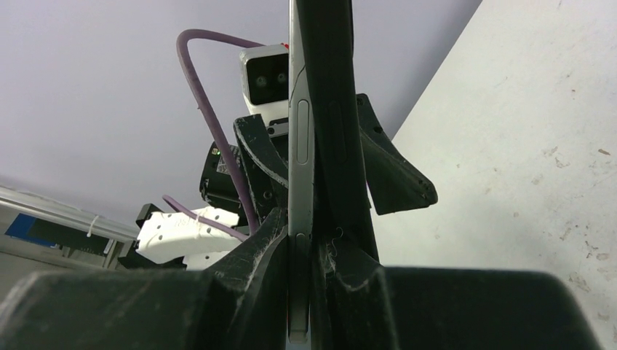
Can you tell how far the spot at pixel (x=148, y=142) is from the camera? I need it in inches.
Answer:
about 27.6 in
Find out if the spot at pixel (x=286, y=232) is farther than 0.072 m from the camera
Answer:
yes
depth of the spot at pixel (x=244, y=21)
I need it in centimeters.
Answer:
about 61.9 cm
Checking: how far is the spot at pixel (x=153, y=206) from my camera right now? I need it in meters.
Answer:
about 0.494 m
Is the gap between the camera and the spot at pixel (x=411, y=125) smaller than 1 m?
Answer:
yes
